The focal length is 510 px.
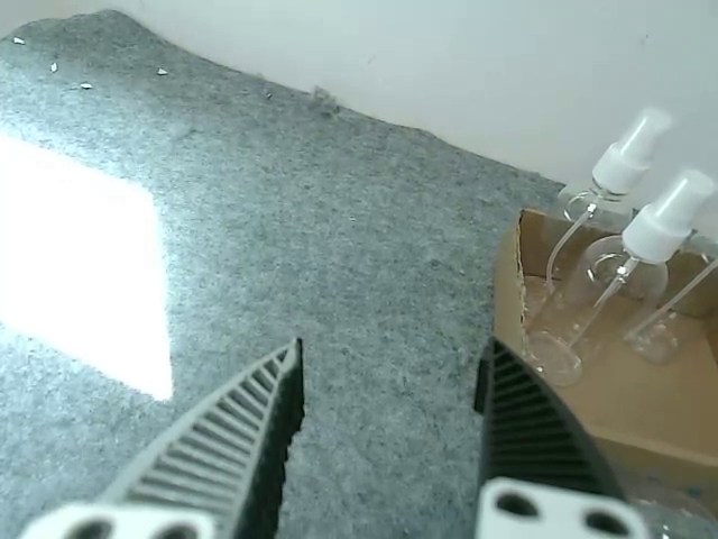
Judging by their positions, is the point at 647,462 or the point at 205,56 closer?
the point at 647,462

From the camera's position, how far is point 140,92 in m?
0.465

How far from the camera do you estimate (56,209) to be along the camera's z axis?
35.0cm

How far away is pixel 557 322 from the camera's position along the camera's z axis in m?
0.317

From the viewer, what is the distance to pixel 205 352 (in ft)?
0.957

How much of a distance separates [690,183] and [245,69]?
0.436m

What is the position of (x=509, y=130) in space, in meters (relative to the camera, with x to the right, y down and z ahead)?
(0.139, -0.129, 0.464)

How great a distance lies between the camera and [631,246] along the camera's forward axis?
24.3 centimetres

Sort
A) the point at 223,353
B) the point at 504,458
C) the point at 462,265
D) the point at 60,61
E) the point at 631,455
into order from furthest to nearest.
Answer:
the point at 60,61 → the point at 462,265 → the point at 223,353 → the point at 631,455 → the point at 504,458

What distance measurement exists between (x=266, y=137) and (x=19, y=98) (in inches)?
8.32

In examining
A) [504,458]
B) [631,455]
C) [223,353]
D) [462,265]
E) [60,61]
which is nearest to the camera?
[504,458]

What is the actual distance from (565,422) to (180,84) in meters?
0.490

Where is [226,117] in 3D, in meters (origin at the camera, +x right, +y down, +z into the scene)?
(-0.120, -0.140, 0.460)

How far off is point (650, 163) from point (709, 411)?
169 millimetres

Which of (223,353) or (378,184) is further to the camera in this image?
(378,184)

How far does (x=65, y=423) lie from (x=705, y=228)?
0.511 metres

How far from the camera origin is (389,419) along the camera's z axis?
0.280 meters

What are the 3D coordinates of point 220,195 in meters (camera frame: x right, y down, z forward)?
(-0.105, -0.058, 0.386)

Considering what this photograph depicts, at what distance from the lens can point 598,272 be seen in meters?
0.256

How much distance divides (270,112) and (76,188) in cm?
18.6

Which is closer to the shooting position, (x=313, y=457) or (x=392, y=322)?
(x=313, y=457)

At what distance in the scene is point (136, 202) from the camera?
0.366 meters

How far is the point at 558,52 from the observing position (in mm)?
407
